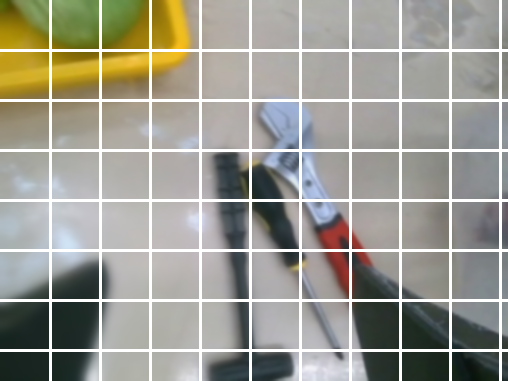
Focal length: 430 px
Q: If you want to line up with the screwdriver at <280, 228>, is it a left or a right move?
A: right
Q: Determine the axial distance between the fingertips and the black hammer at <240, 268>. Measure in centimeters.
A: 12.5
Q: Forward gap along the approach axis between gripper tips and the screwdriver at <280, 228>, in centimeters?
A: 15.1
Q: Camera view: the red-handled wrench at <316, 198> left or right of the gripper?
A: right
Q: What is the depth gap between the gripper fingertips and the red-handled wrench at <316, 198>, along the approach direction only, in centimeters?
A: 18.6
